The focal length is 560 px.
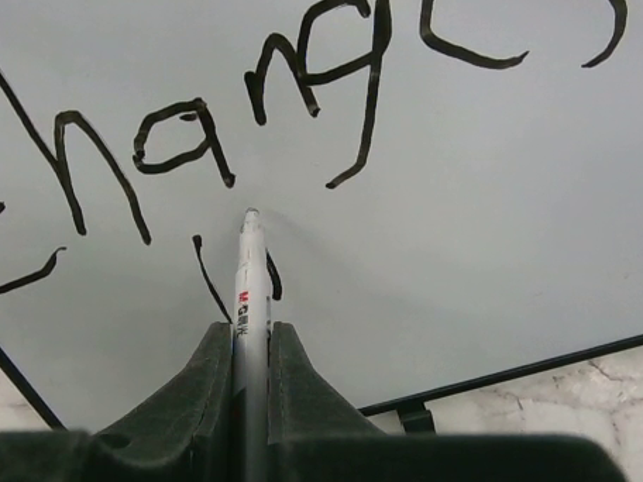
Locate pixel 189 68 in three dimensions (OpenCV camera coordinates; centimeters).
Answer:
(-4.0, -5.2, 16.7)

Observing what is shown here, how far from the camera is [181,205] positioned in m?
0.19

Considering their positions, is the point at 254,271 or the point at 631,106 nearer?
the point at 254,271

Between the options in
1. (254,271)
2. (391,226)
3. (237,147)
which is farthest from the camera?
(391,226)

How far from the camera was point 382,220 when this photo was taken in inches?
7.94

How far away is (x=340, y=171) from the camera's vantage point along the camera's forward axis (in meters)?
0.19

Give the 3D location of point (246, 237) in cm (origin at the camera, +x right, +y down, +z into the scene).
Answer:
(-2.3, -0.1, 17.0)

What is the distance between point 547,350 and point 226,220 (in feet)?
0.49

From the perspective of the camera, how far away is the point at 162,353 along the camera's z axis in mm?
221

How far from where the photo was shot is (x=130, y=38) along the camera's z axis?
16.1cm

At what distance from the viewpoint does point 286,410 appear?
3.46 inches

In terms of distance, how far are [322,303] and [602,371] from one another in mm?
143

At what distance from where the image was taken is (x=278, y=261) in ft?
0.67

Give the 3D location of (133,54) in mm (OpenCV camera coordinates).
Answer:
(-56, -56, 163)

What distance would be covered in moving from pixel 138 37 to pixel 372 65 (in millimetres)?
71

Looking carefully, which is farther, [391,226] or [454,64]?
[391,226]

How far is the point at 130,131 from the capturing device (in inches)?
6.86

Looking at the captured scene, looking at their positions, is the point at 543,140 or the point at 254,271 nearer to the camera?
the point at 254,271

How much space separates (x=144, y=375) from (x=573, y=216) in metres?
0.18

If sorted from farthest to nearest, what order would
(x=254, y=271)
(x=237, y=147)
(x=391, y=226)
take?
(x=391, y=226)
(x=237, y=147)
(x=254, y=271)

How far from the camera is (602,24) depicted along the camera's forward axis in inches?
6.92

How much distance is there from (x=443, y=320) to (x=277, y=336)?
0.370ft

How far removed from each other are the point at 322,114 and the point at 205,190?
47 mm
